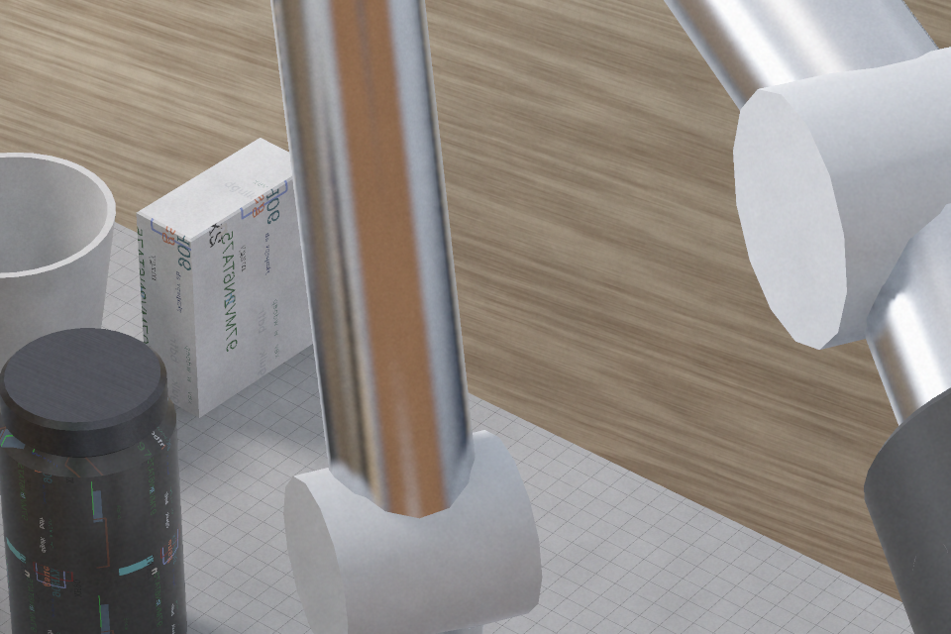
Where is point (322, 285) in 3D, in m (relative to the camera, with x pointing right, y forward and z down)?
(-0.048, 1.291, -0.010)

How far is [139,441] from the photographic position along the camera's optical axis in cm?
138.2

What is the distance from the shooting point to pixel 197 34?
1.936m

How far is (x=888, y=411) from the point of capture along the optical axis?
1833 mm

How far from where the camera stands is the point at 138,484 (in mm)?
1388

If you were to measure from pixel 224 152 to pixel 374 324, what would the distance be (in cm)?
69.2

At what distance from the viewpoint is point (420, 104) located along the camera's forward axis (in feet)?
4.173

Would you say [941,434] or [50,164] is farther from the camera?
[50,164]

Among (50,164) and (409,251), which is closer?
(409,251)

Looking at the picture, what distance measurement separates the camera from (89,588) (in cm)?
140.7

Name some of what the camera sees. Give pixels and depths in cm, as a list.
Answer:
- jar (90,487): 138.0 cm

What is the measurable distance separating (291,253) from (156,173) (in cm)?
44.2

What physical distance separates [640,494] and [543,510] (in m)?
0.038

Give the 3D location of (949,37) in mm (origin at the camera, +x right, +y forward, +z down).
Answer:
(197, 1707, -116)

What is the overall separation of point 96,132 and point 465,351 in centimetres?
21.6

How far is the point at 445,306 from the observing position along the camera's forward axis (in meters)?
1.297

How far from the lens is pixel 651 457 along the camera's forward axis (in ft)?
6.315

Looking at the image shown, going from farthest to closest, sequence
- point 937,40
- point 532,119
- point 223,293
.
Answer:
point 532,119 > point 937,40 > point 223,293
